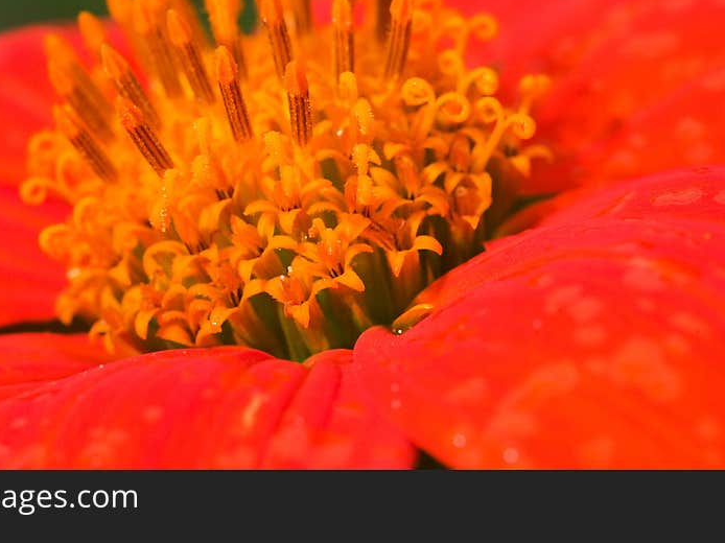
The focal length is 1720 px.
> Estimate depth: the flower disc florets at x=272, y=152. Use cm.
about 5.9 centimeters
